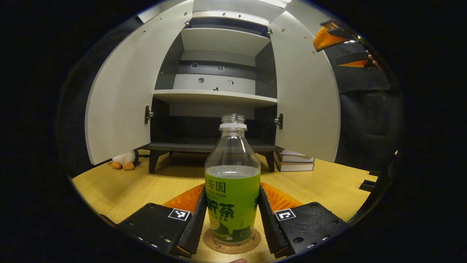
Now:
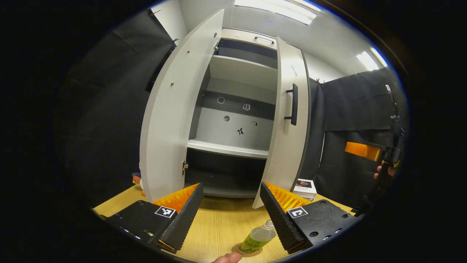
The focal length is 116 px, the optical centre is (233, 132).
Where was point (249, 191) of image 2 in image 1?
hidden
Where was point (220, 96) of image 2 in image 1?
[194, 63]
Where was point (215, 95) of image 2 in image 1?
[188, 62]
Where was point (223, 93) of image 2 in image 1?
[196, 60]
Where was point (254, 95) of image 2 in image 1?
[227, 58]
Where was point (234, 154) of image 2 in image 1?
[203, 94]
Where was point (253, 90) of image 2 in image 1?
[226, 54]
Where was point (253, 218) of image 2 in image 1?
hidden
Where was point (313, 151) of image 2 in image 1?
hidden
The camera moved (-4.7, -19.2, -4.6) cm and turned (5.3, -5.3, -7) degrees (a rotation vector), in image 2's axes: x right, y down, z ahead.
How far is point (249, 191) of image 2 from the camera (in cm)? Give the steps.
Same point in image 1: hidden, so can't triangulate
Depth by eye ≈ 43.5 cm
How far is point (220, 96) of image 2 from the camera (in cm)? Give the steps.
Same point in image 1: (194, 63)
Lens distortion: too large to triangulate
Depth by eye ≈ 64.1 cm
